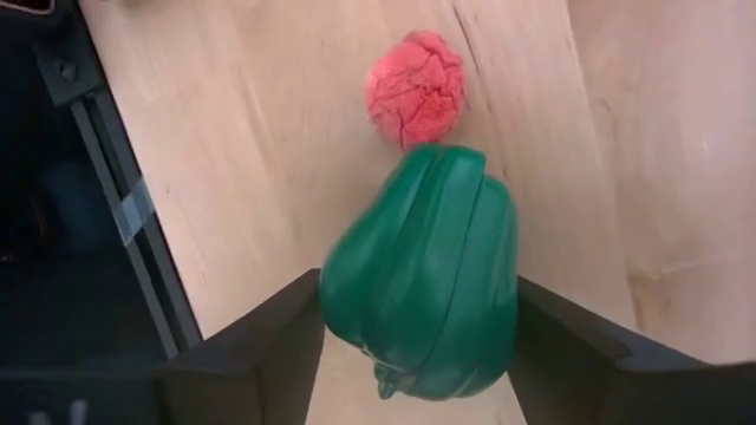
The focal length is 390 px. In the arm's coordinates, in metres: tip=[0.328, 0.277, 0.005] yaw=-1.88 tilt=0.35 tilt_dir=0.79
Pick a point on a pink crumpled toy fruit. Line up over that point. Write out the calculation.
Pink crumpled toy fruit: pixel (416, 87)
Going straight down, the gripper lands at: (412, 280)
Error right in the picture ≈ 0.001 m
Error up in the picture ≈ 0.053 m
Picture right, in the arm's axes = (cos(yaw), sin(yaw)) = (cos(-1.88), sin(-1.88)) = (-0.304, -0.953)
Picture up, in the arm's axes = (-sin(yaw), cos(yaw)) = (0.953, -0.304)
Move = error right × picture right + error up × picture up = 0.001 × (-0.304, -0.953) + 0.053 × (0.953, -0.304) = (0.050, -0.017) m
New position = tip + move = (0.328, 0.277) + (0.050, -0.017) = (0.378, 0.260) m
Length of the move = √(0.050² + (-0.017)²) = 0.053 m
Lined up before the move (within 0.02 m)? 0.053 ≥ 0.02, so no
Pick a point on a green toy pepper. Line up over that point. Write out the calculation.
Green toy pepper: pixel (427, 272)
Going straight down, the gripper lands at: (412, 280)
Error right in the picture ≈ 0.009 m
Error up in the picture ≈ 0.013 m
Picture right, in the arm's axes = (cos(yaw), sin(yaw)) = (cos(-1.88), sin(-1.88)) = (-0.304, -0.953)
Picture up, in the arm's axes = (-sin(yaw), cos(yaw)) = (0.953, -0.304)
Move = error right × picture right + error up × picture up = 0.009 × (-0.304, -0.953) + 0.013 × (0.953, -0.304) = (0.010, -0.013) m
New position = tip + move = (0.328, 0.277) + (0.010, -0.013) = (0.338, 0.264) m
Length of the move = √(0.010² + (-0.013)²) = 0.016 m
Lined up before the move (within 0.02 m)? 0.016 < 0.02, so yes
